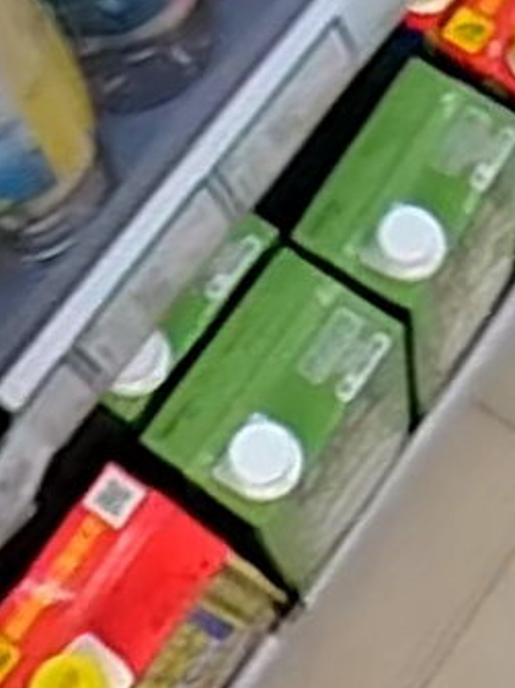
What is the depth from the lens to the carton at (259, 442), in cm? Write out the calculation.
Opposite edges: (375, 305), (226, 506)
Actual size across the line of sight ≈ 10.3 cm
Size in pixels = sqrt((375 - 226)^2 + (506 - 305)^2) = 250 px
Focal length ≈ 1540 px
Depth = focal length * actual size / size in pixels = 1540 * 10.3 / 250 = 63.4 cm
